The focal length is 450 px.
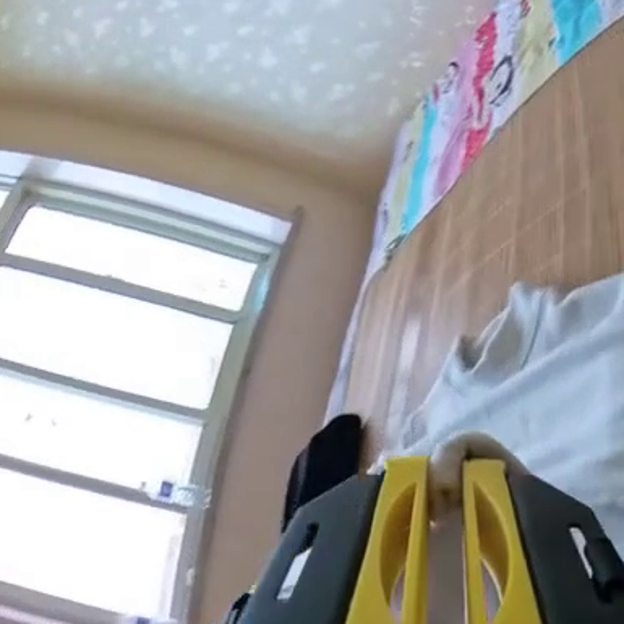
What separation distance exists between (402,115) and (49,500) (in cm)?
195.7

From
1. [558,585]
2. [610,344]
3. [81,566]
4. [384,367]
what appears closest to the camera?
[558,585]

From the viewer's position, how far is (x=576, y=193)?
1.587 ft

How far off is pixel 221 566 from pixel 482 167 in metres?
1.42

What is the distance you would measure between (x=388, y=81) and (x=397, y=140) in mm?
246

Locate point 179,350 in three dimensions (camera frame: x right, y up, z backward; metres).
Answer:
(-0.554, -0.138, -1.910)

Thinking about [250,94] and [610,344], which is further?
[250,94]

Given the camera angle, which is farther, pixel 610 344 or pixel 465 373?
pixel 465 373

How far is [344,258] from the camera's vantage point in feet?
6.34

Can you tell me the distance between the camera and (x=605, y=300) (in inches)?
13.48

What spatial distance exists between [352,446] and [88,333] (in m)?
1.45

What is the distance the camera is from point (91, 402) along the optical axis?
1.76m

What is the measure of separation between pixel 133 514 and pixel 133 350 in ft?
2.14

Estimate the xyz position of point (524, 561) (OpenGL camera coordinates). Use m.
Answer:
(0.039, -0.045, -0.069)

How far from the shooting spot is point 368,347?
1.12 m

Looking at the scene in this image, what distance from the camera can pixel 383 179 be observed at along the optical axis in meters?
1.98

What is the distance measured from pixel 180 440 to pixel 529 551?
1.81 meters

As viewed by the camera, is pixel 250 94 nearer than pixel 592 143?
No

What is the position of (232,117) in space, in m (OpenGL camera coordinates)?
(-0.360, 0.833, -1.945)

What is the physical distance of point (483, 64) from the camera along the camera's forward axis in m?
1.09

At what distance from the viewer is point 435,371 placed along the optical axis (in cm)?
68.5

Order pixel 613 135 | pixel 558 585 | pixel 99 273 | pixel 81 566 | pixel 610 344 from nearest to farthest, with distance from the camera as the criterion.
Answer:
pixel 558 585 → pixel 610 344 → pixel 613 135 → pixel 81 566 → pixel 99 273

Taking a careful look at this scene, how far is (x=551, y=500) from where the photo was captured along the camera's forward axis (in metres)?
0.08
